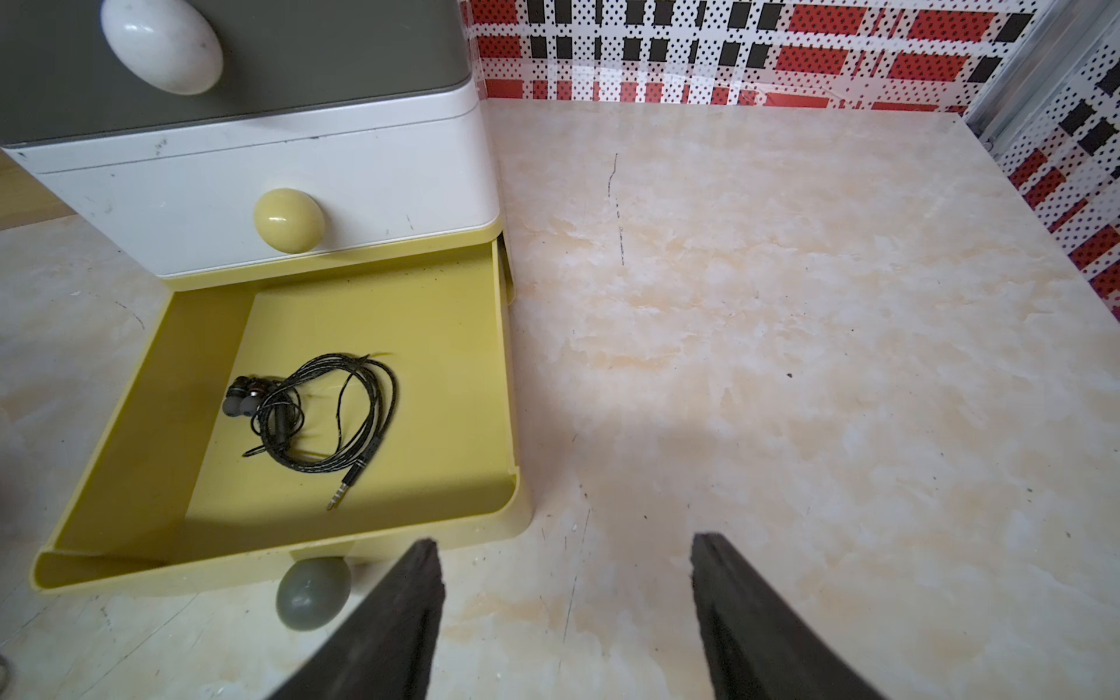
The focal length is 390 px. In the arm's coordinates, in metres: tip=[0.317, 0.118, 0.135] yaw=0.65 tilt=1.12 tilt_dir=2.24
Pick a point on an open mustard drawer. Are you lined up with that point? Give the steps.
Open mustard drawer: at (153, 395)
Spot straight below the gripper: (575, 619)
Offset right in the image ≈ -0.228 m
Offset up in the image ≈ 0.089 m
Image right, in the arm's axes = (cos(yaw), sin(yaw)) = (cos(0.65), sin(0.65)) = (0.796, 0.605)
Image up, in the arm's axes = (-sin(yaw), cos(yaw)) = (-0.605, 0.796)
Move = offset right × image right + offset up × image up = -0.228 × (0.796, 0.605) + 0.089 × (-0.605, 0.796) = (-0.235, -0.067) m
New position = tip + move = (0.317, 0.118) + (-0.235, -0.067) = (0.082, 0.051) m
Length of the move = √((-0.235)² + (-0.067)²) = 0.244 m
Lined up (within 0.02 m)? 0.244 ≥ 0.02, so no
